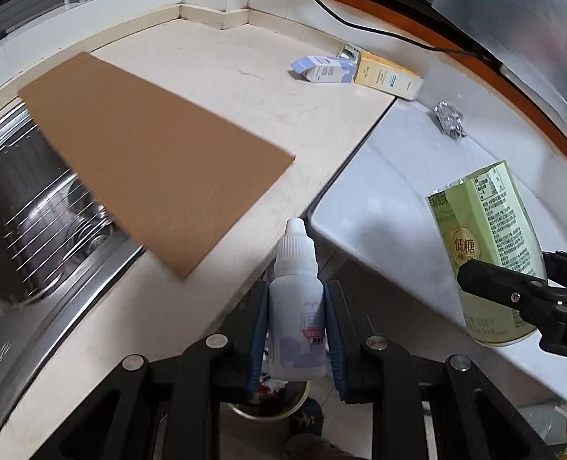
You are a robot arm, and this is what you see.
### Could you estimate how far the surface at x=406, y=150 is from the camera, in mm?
Depth: 354 millimeters.

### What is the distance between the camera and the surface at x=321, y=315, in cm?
10.7 centimeters from the camera.

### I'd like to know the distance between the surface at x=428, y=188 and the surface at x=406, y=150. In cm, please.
~6.9 centimeters

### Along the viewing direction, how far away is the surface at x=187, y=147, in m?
I'd estimate 0.266 meters.

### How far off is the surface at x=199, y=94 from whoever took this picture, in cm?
It's about 33.0 centimeters away.

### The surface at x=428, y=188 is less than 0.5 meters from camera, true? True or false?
True

